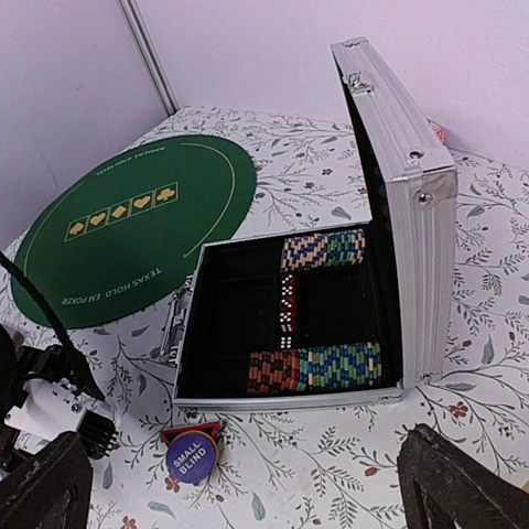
In the direction the gripper is pointing, how far off is the silver case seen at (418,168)?
1: 7.4 cm
2: 3.6 cm
3: 15.2 cm
4: 1.8 cm
1
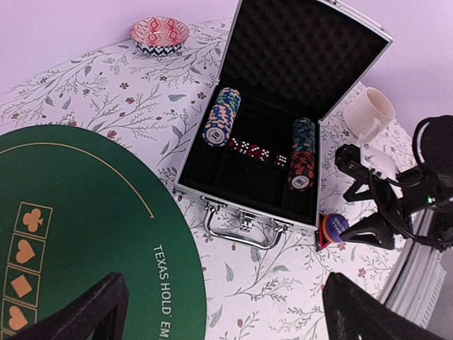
In the direction the gripper is pointing, how far off is the case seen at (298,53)?
1: 62.2 cm
2: 130.6 cm
3: 29.7 cm
3
